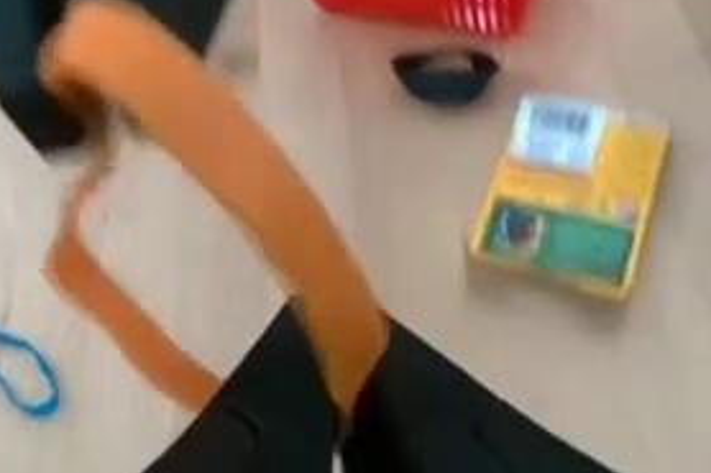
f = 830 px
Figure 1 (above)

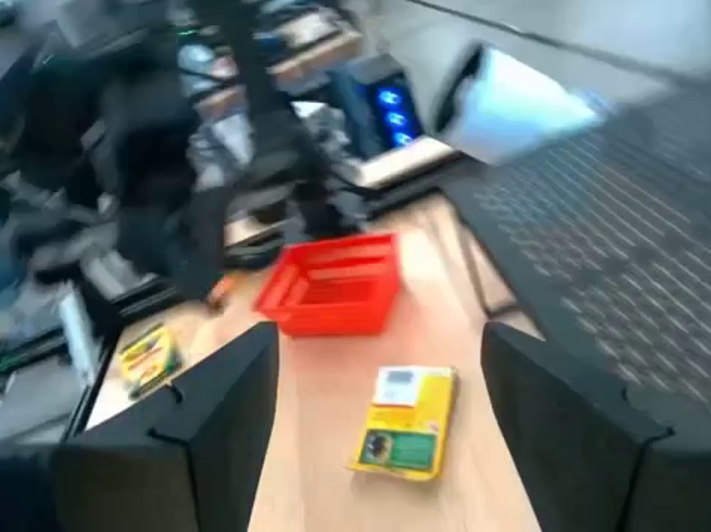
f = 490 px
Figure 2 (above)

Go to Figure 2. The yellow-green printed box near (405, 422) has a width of 7.0 cm.
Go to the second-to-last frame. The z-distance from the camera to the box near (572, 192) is 38.6 cm.
